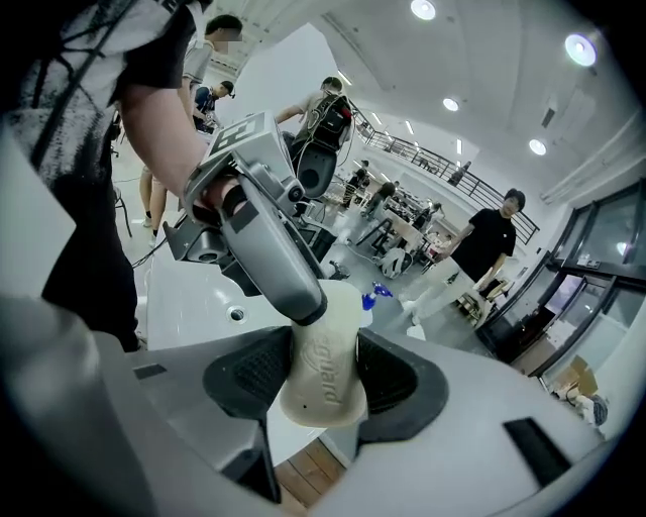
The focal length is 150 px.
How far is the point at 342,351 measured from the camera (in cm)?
8.3

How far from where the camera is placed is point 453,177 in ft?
13.74

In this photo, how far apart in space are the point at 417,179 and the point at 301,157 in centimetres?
572.3

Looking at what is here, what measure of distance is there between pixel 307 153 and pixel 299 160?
0.261ft

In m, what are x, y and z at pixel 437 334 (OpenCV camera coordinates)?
(1.434, 1.033, 1.582)

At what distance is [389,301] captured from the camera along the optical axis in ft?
5.46

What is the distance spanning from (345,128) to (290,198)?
1221 millimetres

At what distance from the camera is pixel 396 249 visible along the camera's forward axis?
2.02 meters

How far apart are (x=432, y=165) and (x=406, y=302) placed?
5.87 meters

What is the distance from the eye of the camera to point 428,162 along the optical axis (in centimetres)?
473.2

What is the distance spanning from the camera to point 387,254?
6.810 ft

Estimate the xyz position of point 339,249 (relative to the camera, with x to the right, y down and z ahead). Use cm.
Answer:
(18.0, -6.0, 199.3)

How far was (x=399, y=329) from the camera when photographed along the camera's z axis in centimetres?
134.2

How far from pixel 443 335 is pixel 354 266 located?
5.209 feet

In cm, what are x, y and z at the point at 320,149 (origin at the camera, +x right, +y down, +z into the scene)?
(-4.1, -79.9, 104.0)

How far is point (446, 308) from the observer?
96.64 inches

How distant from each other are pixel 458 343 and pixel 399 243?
188.4cm

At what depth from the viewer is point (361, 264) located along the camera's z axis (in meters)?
2.02
